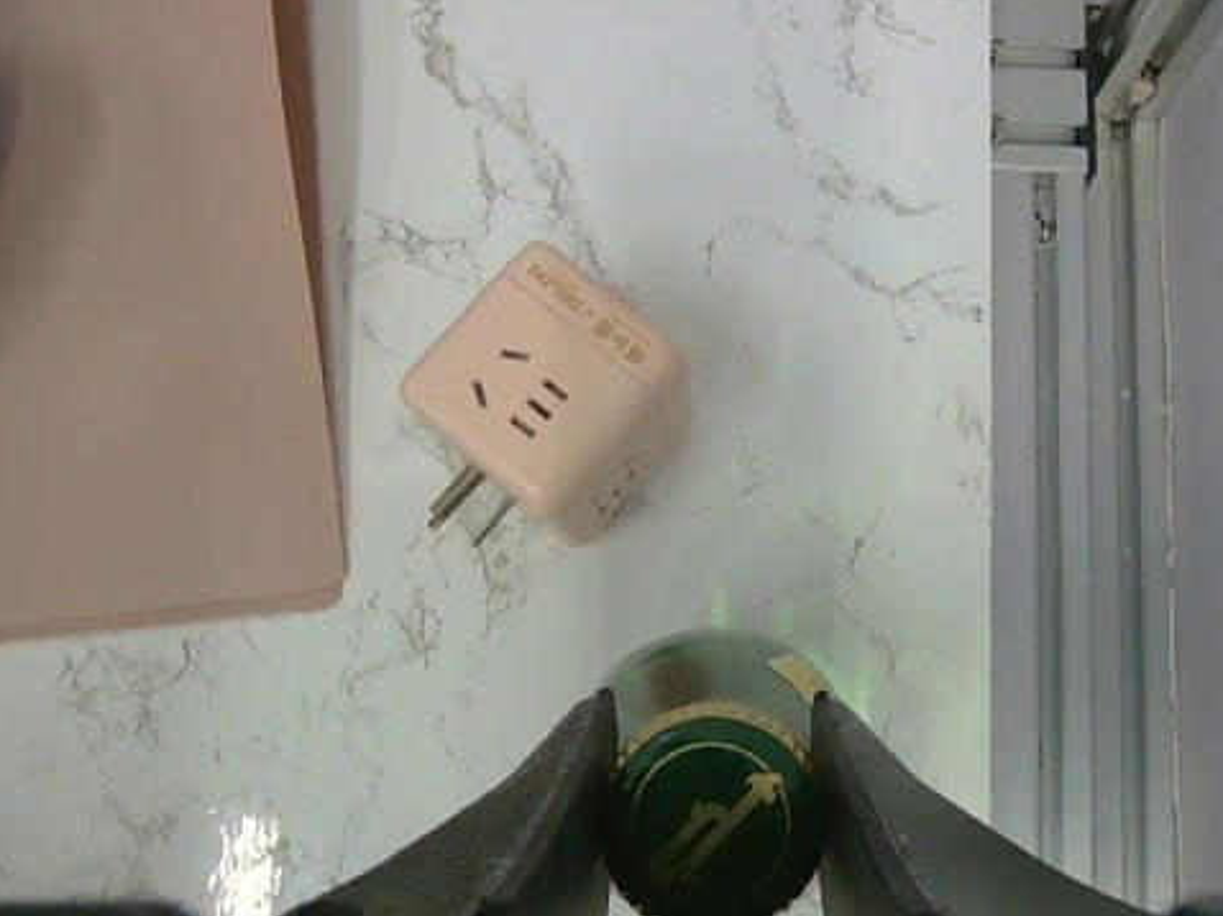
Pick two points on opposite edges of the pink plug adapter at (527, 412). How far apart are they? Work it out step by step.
Actual size ≈ 6.7 cm
Endpoints: (441, 341), (628, 496)
Size in pixels = sqrt((628 - 441)^2 + (496 - 341)^2) = 243 px
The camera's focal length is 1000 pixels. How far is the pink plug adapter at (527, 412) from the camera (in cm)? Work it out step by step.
Depth = focal length * actual size / size in pixels = 1000 * 6.7 / 243 = 27.6 cm
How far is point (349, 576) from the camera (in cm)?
30.8
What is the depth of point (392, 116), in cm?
33.0
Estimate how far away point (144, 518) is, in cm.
30.6
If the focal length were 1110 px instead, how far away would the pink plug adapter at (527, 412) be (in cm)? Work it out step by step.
Depth = focal length * actual size / size in pixels = 1110 * 6.7 / 243 = 30.6 cm
